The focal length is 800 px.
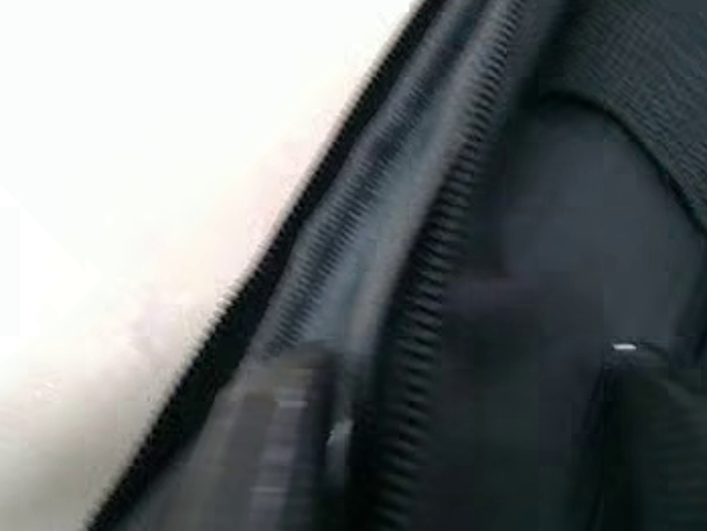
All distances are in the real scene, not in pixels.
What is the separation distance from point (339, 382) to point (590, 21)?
0.241ft

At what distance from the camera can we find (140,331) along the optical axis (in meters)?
0.111

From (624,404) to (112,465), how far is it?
0.066m

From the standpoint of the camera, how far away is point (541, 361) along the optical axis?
10.1cm

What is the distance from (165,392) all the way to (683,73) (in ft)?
0.302

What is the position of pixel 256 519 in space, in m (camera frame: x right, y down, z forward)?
(-0.008, 0.020, 0.062)

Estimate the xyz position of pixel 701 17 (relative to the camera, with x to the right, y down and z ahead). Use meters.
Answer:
(0.057, -0.041, 0.128)

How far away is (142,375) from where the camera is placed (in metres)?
0.109

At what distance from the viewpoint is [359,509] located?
8.0cm

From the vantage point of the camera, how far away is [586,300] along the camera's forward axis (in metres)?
0.109

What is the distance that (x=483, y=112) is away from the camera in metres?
0.101

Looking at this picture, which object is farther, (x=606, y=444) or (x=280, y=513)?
(x=606, y=444)

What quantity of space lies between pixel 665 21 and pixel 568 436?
72 millimetres

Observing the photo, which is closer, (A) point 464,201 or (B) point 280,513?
(B) point 280,513

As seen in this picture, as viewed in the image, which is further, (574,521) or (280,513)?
(574,521)

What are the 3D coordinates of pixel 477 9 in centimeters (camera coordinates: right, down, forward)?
(1.8, -3.6, 11.3)

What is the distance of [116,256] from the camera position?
115 millimetres

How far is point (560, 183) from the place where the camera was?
11.4 cm

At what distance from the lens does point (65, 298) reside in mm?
111

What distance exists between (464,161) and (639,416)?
3.6 cm

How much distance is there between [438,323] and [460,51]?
39 millimetres
